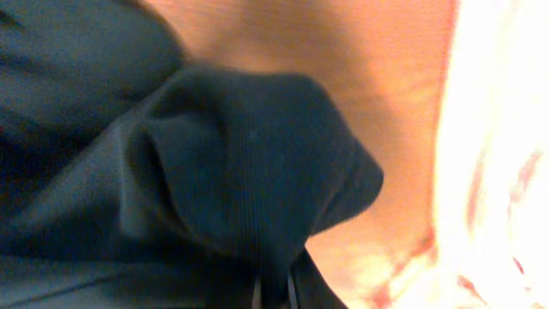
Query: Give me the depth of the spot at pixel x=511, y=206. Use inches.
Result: 15.4 inches
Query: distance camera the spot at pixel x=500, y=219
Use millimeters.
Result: 393 millimeters
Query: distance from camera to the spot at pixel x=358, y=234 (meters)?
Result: 0.326 meters
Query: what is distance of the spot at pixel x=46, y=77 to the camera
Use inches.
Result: 8.4 inches
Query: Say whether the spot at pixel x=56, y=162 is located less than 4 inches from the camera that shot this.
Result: no
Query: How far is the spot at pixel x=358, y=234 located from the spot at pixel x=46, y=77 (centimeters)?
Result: 33.5 centimeters
